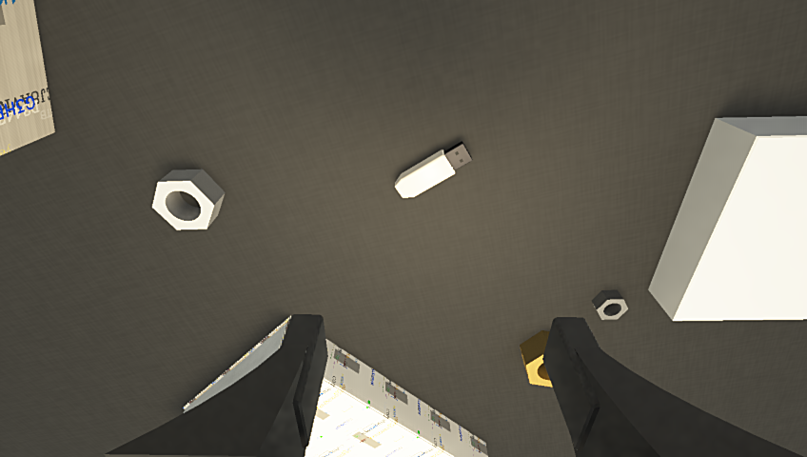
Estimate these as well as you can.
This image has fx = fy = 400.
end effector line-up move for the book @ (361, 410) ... left 4.4 centimeters, down 18.7 centimeters
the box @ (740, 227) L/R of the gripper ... right
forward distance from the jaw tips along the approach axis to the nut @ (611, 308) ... 13.5 centimeters
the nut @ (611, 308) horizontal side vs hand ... right
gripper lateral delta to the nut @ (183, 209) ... left 14.7 centimeters
